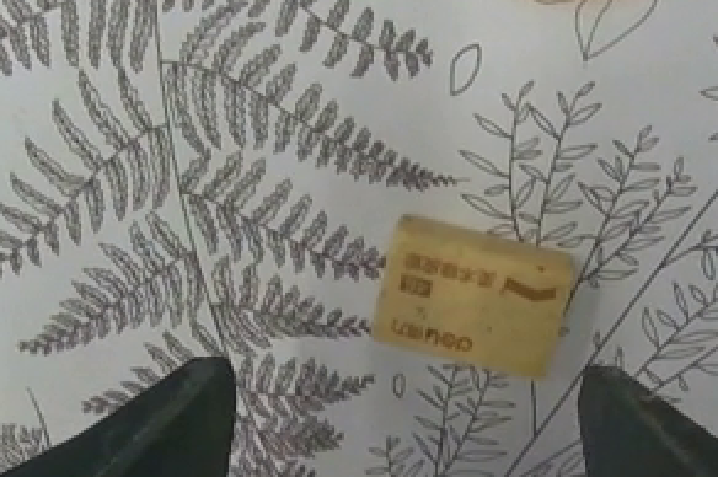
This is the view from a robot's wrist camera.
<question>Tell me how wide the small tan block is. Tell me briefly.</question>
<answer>3 cm wide.</answer>
